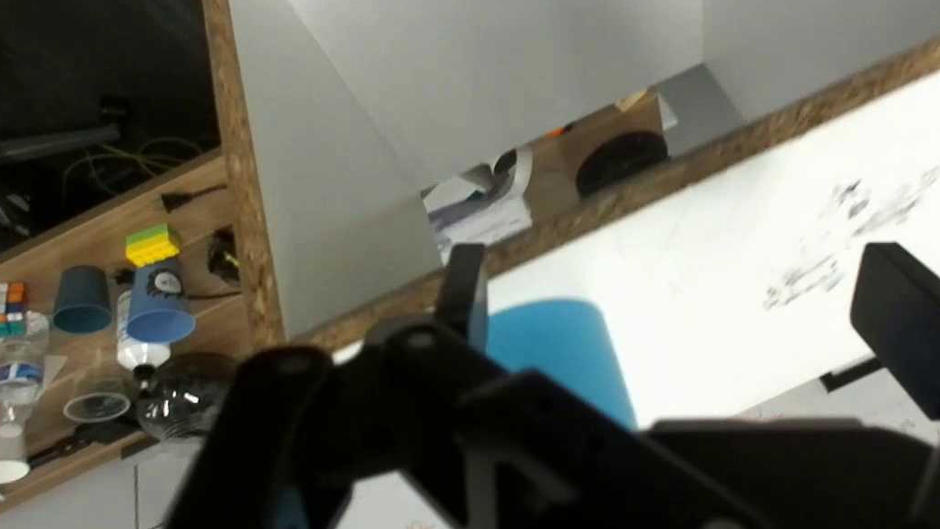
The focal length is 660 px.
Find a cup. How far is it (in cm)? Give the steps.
Pixel: (83, 292)
Endpoints: (82, 265), (82, 334)
Apparent size = 334 − 265 = 69 px
Real size ≈ 10.4 cm
Depth = focal length × real size ÷ apparent size = 660 × 10.4 ÷ 69 = 99.5 cm
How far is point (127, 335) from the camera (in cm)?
100.2
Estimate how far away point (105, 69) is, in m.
1.30
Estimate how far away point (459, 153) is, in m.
0.55
